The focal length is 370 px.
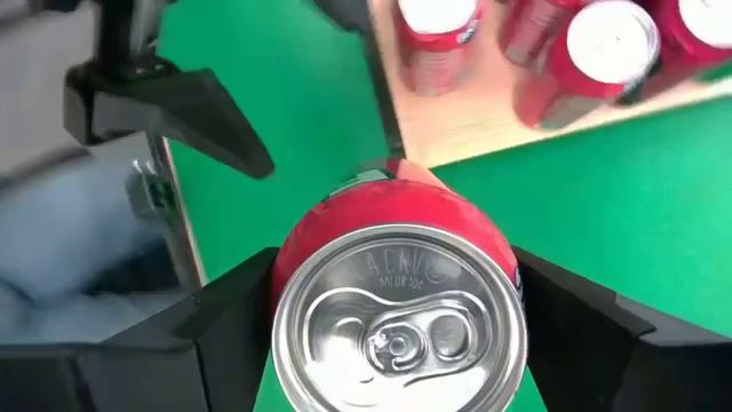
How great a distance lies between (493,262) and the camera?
3.12 inches

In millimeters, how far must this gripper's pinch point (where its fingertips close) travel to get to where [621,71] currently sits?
230

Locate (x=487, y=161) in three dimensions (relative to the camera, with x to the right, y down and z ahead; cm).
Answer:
(13.6, -4.7, 40.8)

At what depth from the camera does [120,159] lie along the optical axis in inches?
18.42

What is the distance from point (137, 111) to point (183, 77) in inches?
1.23

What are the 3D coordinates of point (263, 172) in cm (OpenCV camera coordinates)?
(-4.7, -1.5, 17.2)

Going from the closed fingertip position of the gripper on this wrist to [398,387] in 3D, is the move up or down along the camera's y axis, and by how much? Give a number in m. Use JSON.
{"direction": "down", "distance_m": 0.020}

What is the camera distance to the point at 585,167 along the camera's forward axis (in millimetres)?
394

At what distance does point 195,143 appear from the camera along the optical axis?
0.167 m

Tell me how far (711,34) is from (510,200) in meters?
0.208

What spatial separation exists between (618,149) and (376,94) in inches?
10.47

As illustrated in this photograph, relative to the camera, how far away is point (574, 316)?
0.245 ft

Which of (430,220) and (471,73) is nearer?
(430,220)

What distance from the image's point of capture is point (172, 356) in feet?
0.173

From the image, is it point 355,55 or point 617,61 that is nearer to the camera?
point 617,61

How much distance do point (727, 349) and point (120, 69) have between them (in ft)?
0.684

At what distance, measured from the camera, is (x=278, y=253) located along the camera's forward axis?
0.093 metres

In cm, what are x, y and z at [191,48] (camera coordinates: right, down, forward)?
(-21.6, -19.5, 46.2)

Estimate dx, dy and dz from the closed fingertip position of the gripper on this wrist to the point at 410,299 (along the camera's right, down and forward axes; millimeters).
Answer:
(-1, 2, -30)

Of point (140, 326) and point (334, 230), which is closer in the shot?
point (140, 326)

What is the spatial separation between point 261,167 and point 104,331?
0.413m

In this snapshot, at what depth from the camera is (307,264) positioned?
7.8 cm

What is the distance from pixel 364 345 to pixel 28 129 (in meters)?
0.629

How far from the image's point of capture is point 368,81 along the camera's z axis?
16.85 inches

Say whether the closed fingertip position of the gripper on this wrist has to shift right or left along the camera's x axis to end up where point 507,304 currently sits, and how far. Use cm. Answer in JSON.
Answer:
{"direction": "right", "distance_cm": 2.0}

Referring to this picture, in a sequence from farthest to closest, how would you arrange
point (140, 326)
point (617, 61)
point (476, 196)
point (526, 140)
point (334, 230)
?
1. point (476, 196)
2. point (526, 140)
3. point (617, 61)
4. point (334, 230)
5. point (140, 326)

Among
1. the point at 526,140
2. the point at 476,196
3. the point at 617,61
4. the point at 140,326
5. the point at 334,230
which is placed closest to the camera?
the point at 140,326
